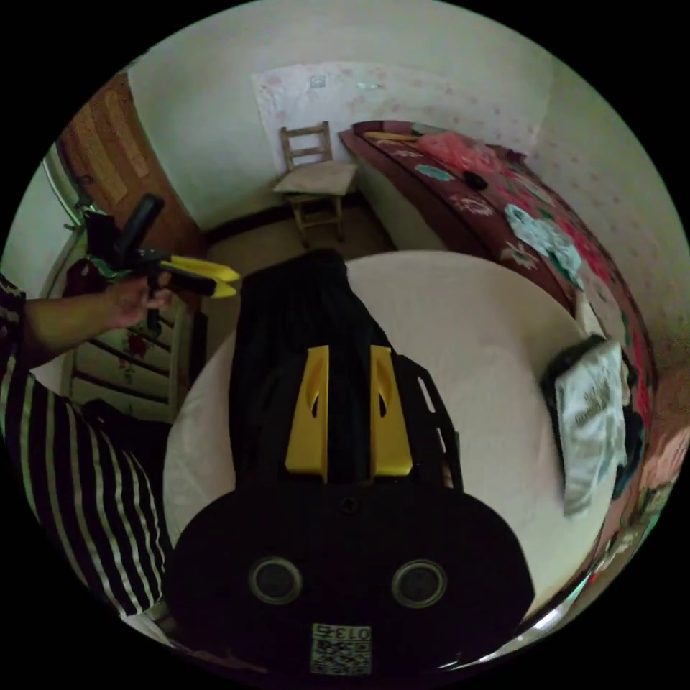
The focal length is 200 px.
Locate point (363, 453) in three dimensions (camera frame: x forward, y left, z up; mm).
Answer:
(219, -18, -120)

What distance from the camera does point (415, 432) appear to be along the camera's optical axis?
70 mm

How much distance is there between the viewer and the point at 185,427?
0.239 m

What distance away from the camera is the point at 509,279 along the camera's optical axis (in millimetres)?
318

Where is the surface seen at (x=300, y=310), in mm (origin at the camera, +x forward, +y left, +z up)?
(264, 63, 55)

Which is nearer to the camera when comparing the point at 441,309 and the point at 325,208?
the point at 441,309

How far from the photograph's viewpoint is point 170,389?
0.728 meters

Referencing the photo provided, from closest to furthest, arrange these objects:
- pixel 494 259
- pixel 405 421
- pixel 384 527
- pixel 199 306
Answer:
pixel 384 527
pixel 405 421
pixel 494 259
pixel 199 306

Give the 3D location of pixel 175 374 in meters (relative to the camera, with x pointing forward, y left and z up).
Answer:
(0.793, 0.864, -0.113)

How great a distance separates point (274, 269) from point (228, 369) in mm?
163

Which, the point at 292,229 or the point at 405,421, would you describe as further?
the point at 292,229

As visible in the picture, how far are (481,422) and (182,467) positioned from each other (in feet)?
1.471

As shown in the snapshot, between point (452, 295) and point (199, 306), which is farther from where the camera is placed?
point (199, 306)

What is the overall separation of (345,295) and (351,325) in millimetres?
43

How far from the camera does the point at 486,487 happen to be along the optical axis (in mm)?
202

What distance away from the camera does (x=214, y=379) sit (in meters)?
0.264

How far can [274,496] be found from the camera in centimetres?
4.6

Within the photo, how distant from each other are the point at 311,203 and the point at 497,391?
165.4 cm

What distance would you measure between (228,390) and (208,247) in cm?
179.3

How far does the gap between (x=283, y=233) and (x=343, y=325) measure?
1.469m

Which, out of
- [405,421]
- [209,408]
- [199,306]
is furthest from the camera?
[199,306]

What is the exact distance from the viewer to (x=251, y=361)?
0.815 ft

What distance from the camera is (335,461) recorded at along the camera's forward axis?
215mm
